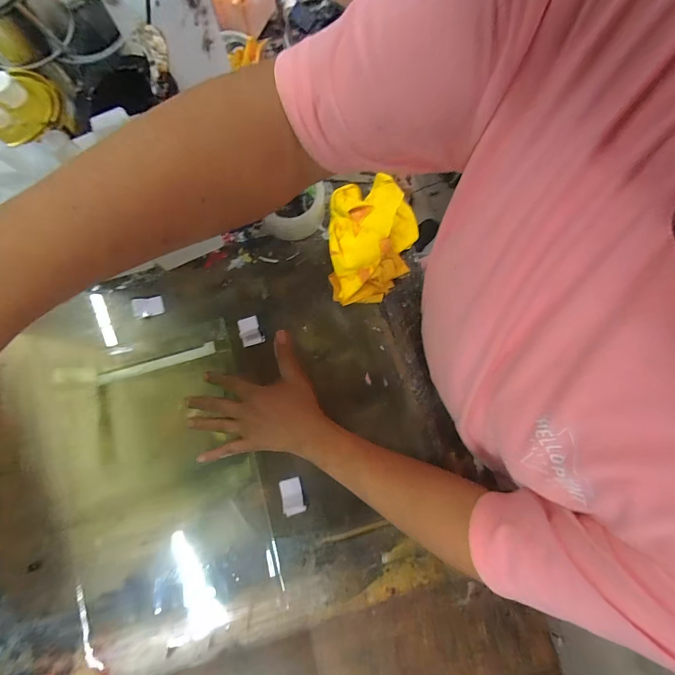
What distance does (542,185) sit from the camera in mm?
217

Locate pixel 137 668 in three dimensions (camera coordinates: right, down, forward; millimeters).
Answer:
(-242, 402, 413)

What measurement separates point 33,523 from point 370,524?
44.1 centimetres

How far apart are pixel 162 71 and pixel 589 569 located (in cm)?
57.1

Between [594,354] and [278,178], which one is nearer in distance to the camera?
[594,354]

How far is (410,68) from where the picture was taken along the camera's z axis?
0.716 feet

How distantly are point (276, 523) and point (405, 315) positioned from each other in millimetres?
332

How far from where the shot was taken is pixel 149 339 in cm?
48.8

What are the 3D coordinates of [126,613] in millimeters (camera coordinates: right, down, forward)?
(-264, 345, 425)

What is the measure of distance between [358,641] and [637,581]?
0.346 m

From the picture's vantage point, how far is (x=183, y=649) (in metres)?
0.419

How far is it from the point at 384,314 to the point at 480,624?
1.357 feet

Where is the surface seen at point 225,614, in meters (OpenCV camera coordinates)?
(-0.138, 0.342, 0.421)

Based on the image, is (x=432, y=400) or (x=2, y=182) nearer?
(x=2, y=182)

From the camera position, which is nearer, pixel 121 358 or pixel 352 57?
pixel 352 57

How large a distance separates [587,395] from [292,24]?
26.01 inches

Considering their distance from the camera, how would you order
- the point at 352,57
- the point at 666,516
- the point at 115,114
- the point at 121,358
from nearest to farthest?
the point at 666,516 < the point at 352,57 < the point at 115,114 < the point at 121,358

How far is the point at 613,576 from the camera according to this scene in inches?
8.94

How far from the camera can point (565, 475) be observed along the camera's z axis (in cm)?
23.9

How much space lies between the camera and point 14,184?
1.021 feet

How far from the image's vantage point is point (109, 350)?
0.481 metres

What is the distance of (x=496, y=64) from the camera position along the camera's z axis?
0.635 feet

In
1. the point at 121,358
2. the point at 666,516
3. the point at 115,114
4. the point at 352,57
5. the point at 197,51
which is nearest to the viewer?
the point at 666,516
